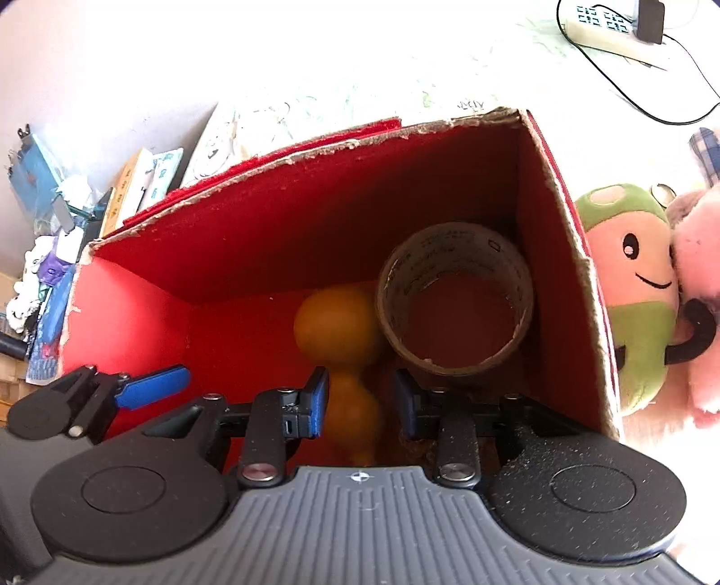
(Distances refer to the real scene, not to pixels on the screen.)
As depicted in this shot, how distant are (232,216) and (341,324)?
84 mm

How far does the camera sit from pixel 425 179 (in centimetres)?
14.6

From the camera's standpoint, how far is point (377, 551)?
3.8cm

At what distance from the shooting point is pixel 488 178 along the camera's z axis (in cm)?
14.1

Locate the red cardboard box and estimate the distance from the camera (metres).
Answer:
(270,234), 0.188 metres

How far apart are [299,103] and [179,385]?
0.364m

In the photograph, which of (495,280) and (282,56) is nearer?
(495,280)

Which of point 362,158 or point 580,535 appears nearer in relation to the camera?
point 580,535

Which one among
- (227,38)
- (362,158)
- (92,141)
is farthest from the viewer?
(92,141)

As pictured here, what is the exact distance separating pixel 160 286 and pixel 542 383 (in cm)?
29.2

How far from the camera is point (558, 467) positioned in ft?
0.170

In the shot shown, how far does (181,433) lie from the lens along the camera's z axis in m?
0.072

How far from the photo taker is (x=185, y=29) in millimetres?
348

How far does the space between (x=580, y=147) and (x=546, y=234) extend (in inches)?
7.77

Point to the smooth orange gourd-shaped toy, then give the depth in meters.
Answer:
(347, 360), 0.186 meters

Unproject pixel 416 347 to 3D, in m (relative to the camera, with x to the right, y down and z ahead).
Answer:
(0.035, 0.036, 0.214)

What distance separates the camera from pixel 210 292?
26.8 centimetres

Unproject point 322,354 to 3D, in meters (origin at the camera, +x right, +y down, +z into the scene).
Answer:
(-0.022, 0.036, 0.187)

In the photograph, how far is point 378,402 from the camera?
186mm
